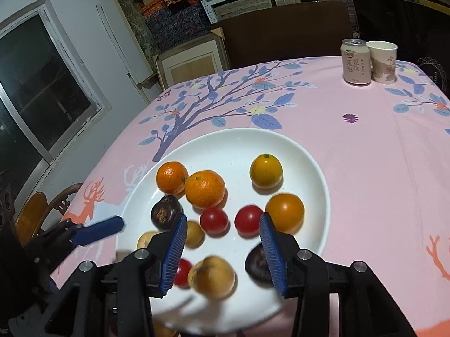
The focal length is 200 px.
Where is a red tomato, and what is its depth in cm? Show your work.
Location: (248, 220)
Edge pixels: (244, 238), (250, 204)
Span in the image = √((250 − 244)² + (238 − 204)²) = 35 px
Physical span ≈ 3.4 cm
Distance = focal length × physical span / span in the image = 200 × 3.4 / 35 = 19.4 cm
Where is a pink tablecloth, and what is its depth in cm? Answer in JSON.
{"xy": [381, 158], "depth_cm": 19.3}
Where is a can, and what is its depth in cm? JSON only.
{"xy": [354, 61], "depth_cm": 27.6}
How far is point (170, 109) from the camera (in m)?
0.520
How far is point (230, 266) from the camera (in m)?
0.154
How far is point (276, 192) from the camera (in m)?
0.217
